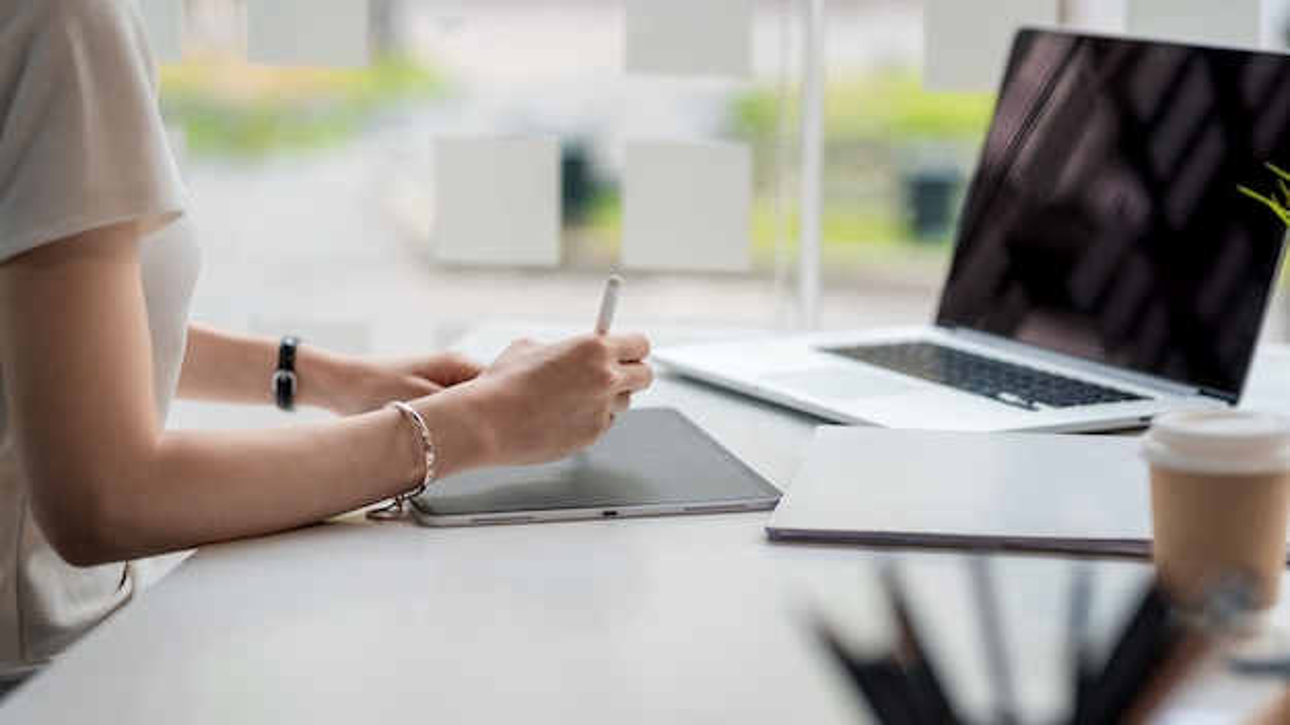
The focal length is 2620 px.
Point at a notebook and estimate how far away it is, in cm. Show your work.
Pixel: (969, 491)
Endpoints: (788, 487), (1146, 495)
Size in pixels = sqrt((1146 - 788)**2 + (495 - 487)**2) = 358 px
Real size ~ 20.5 cm
Distance from the camera = focal length * real size / size in pixels = 2620 * 20.5 / 358 = 150.0 cm
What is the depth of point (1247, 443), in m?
1.270
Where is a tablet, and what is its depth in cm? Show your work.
Pixel: (606, 478)
Endpoints: (413, 503), (763, 478)
Size in pixels = sqrt((763 - 413)**2 + (503 - 478)**2) = 351 px
Real size ~ 20.9 cm
Distance from the camera = focal length * real size / size in pixels = 2620 * 20.9 / 351 = 156.0 cm
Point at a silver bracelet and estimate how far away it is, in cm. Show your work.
Pixel: (429, 468)
Endpoints: (396, 518), (421, 417)
Size in pixels = sqrt((421 - 396)**2 + (518 - 417)**2) = 104 px
Real size ~ 6.0 cm
Distance from the camera = focal length * real size / size in pixels = 2620 * 6.0 / 104 = 151.2 cm
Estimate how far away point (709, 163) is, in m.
2.383
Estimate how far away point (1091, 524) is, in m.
1.440
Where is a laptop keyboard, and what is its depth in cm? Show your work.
Pixel: (981, 375)
Endpoints: (825, 351), (1138, 396)
Size in pixels = sqrt((1138 - 825)**2 + (396 - 351)**2) = 316 px
Real size ~ 22.5 cm
Distance from the camera = focal length * real size / size in pixels = 2620 * 22.5 / 316 = 186.6 cm
